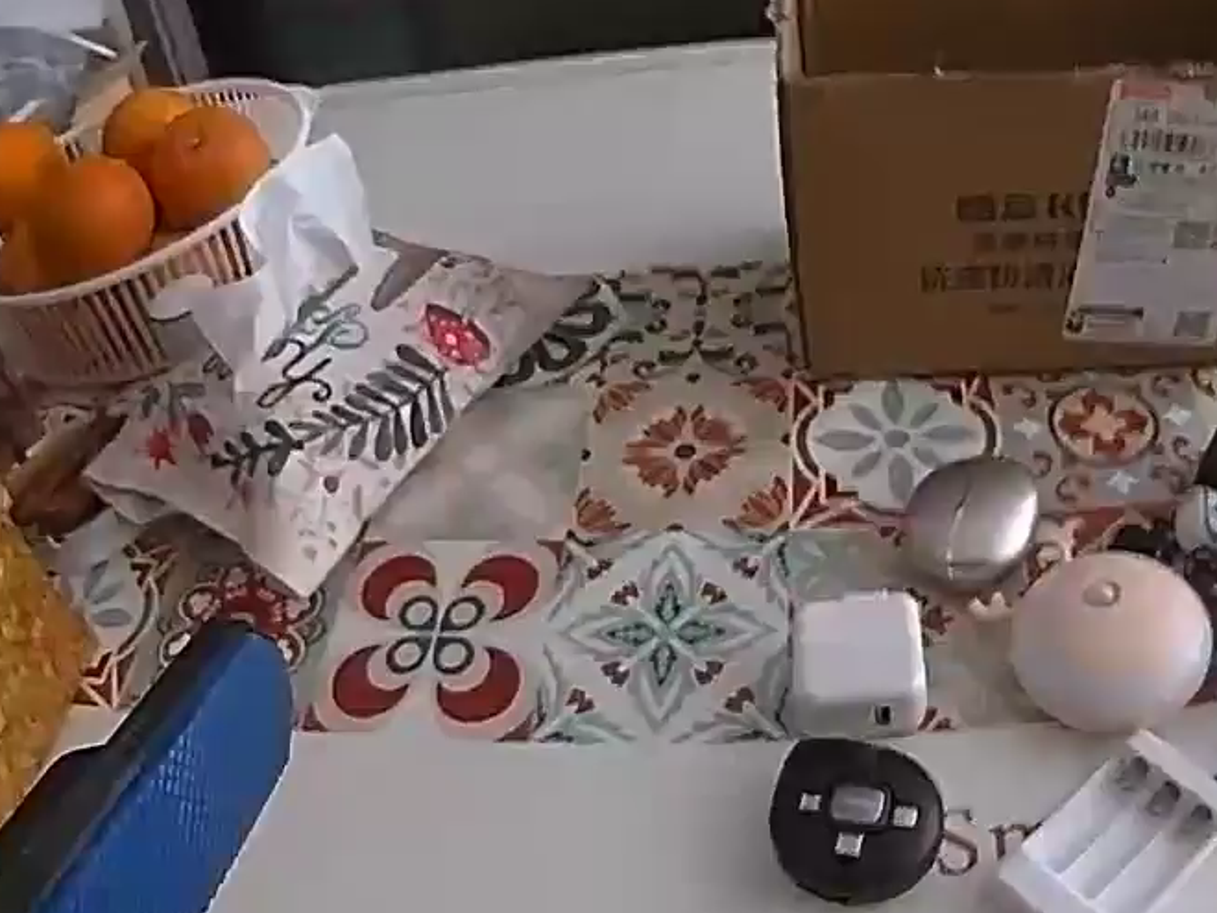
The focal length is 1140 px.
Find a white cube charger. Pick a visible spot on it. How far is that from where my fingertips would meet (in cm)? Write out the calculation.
Where the fingertips would meet: at (756, 603), depth: about 13.1 cm
White cube charger: at (857, 647), depth: about 37.6 cm
Ahead = object depth - fingertip depth = 37.6 - 13.1 = 24.5 cm
Right of the fingertips: about 3.4 cm
Down from the fingertips: about 8.2 cm
Total distance = sqrt(ahead^2 + right^2 + down^2) = sqrt(24.5^2 + 3.4^2 + 8.2^2) = 26.1 cm
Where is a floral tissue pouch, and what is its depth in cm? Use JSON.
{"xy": [283, 455], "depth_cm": 43.8}
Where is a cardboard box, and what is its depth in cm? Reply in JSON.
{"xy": [950, 87], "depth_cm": 43.2}
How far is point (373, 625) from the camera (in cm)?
43.6
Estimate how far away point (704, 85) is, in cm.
80.6
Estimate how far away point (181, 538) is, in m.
0.482
